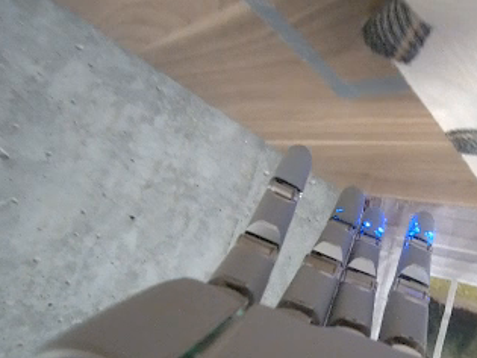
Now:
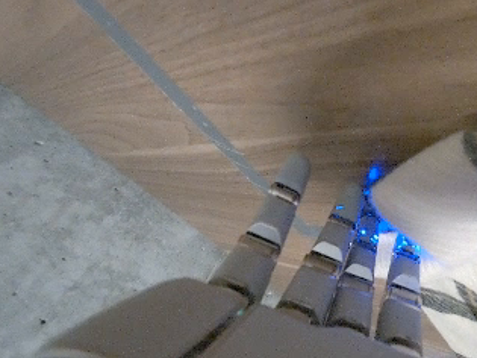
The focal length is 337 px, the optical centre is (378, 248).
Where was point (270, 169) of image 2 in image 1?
[304, 16]
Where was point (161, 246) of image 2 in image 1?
[209, 141]
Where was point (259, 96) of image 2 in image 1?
out of view
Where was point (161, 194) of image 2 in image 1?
[198, 86]
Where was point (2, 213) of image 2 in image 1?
[72, 121]
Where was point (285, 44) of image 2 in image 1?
out of view
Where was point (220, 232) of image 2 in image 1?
[258, 119]
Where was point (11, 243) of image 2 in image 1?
[88, 149]
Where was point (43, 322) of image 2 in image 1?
[132, 217]
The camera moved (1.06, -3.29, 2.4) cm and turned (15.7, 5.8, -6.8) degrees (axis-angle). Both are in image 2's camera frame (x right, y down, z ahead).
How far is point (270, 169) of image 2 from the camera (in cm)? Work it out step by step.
Same point in image 1: (304, 16)
Lens distortion: small, but non-square pixels can throw off triangulation
Depth by eye ≈ 21.6 cm
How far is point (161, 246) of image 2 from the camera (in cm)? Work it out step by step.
Same point in image 1: (209, 141)
Lens distortion: small, but non-square pixels can throw off triangulation
Depth by eye ≈ 40.9 cm
